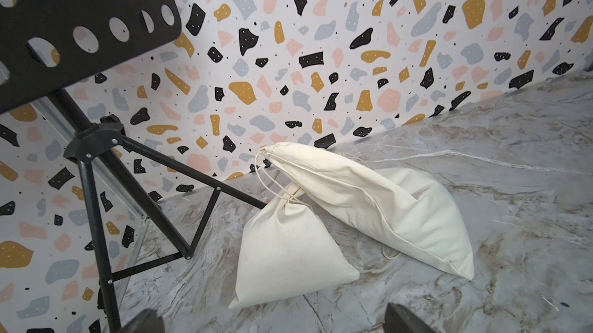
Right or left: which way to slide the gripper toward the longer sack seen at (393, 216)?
Measured against the claw, the longer sack seen at (393, 216) lies right.

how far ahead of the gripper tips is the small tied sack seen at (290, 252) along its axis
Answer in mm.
The remaining forward travel before the fingers are even with the small tied sack seen at (290, 252) is 165 millimeters.

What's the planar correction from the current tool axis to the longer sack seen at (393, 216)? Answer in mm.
The sideways and vertical offset from the gripper's axis to the longer sack seen at (393, 216) is 147 millimeters right and 69 millimeters down.

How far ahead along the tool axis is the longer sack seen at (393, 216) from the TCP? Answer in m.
Moving straight along its axis, the tool tip reaches the level of the longer sack seen at (393, 216) after 0.174 meters.

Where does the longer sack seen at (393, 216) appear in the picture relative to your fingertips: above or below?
In the picture, the longer sack seen at (393, 216) is above the fingertips.

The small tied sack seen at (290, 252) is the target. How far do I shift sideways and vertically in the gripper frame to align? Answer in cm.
The alignment correction needed for the small tied sack seen at (290, 252) in the end effector's frame is 2.1 centimeters right and 11.4 centimeters down.

